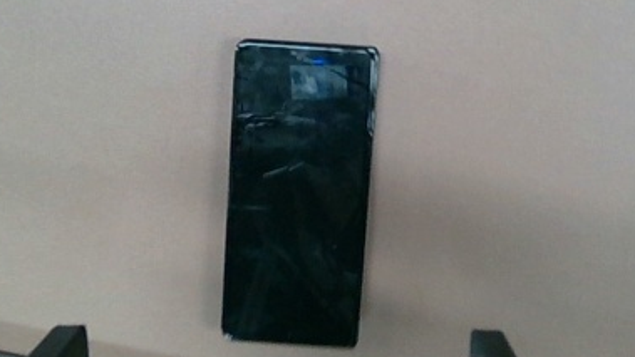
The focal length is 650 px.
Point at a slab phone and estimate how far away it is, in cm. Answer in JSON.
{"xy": [300, 191], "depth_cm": 32.8}
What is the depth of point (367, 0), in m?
0.328
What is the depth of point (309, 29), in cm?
32.9
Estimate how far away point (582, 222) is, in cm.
34.3
